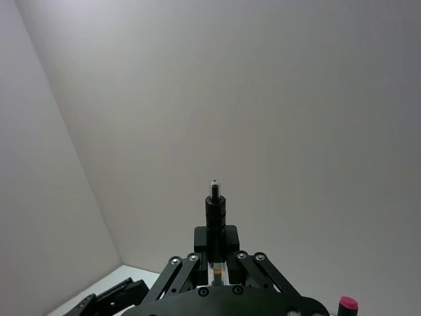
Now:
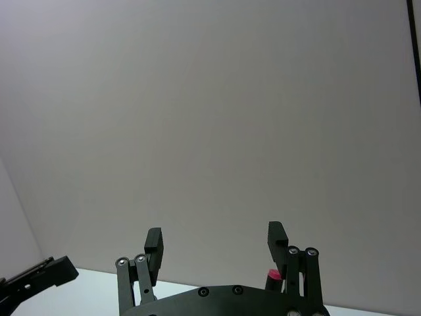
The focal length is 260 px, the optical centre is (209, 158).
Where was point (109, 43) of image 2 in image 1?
[168, 65]
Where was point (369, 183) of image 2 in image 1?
out of view
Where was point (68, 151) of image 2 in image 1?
[136, 164]
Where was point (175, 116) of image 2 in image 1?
[233, 131]
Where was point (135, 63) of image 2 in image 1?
[192, 82]
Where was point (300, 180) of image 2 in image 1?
[372, 195]
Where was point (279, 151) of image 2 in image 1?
[346, 164]
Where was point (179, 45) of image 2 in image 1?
[234, 61]
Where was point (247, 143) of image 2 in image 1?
[309, 156]
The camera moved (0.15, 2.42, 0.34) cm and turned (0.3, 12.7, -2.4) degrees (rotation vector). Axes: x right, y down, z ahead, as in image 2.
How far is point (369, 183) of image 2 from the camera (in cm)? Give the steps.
In image 1: out of view, so can't triangulate
Estimated depth ≈ 30.7 cm
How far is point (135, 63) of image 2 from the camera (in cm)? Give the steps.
In image 1: (192, 82)
Lens distortion: small
With the camera's turn undone = (192, 82) rotated by (-0.3, -12.7, 2.4) degrees = (136, 79)
Disparity in y = 79 − 63 = 16 px
Pixels from centre = 79 − 158 = -79 px
Depth = (focal length × move down − pixels from centre × move ahead) / disparity = (260 × 2.42 − (-79) × 0.34) / 16 = (629.2 − (-26.86)) / 16 = 656.06 / 16 = 41.0 cm
